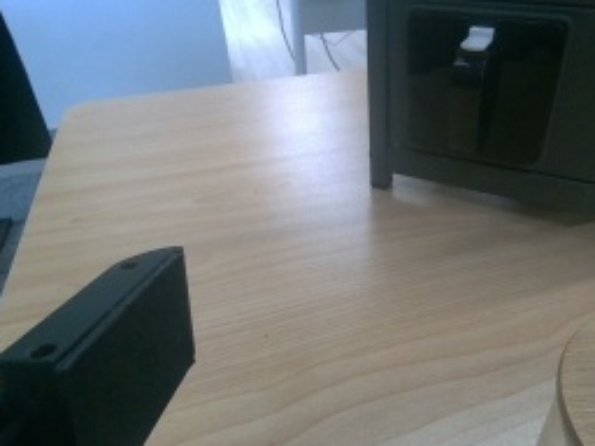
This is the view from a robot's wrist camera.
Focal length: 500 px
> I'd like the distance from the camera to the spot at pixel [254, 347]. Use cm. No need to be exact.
24 cm
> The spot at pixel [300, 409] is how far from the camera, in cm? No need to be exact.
21 cm
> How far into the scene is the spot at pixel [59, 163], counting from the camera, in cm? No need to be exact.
40 cm
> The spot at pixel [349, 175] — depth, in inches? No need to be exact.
14 in
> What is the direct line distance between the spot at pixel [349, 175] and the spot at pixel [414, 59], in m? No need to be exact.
0.10 m
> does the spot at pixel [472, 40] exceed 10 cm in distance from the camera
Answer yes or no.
Yes
